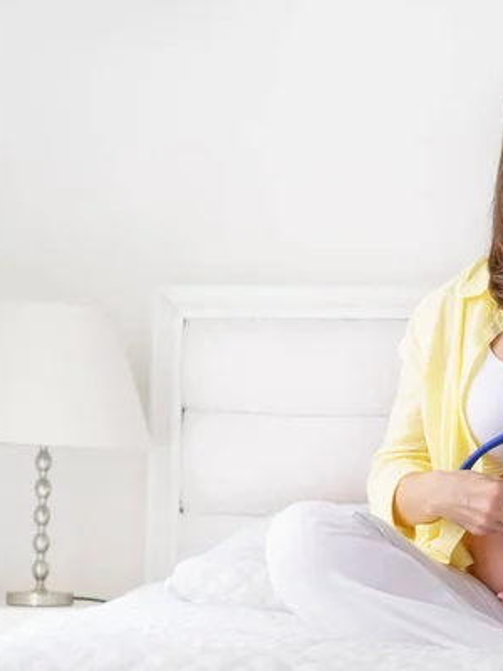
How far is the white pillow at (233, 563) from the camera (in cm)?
222.9
